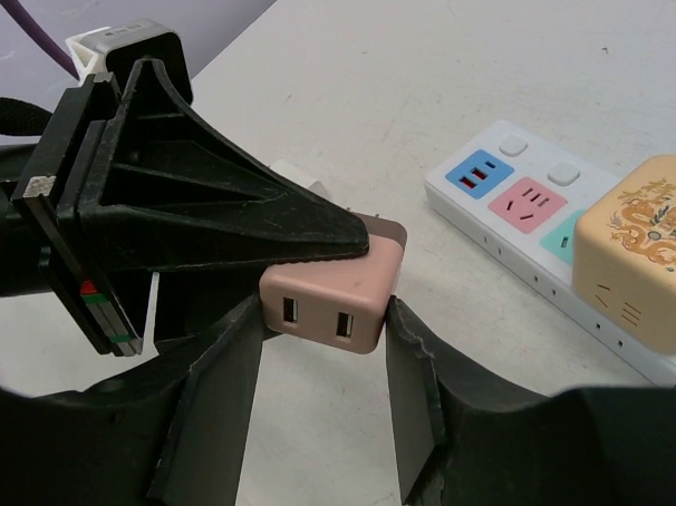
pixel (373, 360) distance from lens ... 28 centimetres.
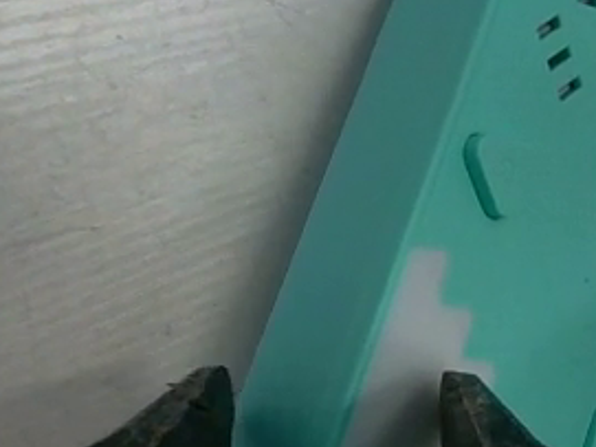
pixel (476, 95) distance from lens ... 16 centimetres.
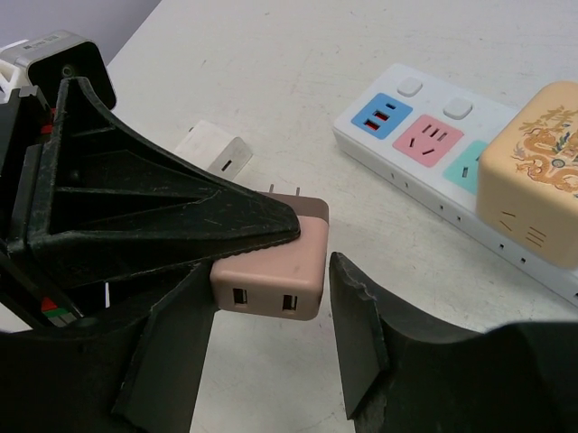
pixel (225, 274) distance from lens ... 12 centimetres.
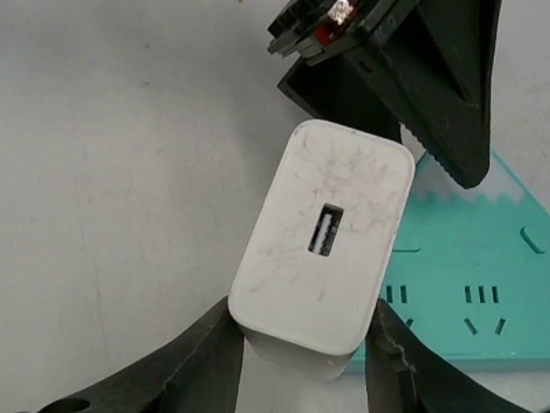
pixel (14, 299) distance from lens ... 25 centimetres.
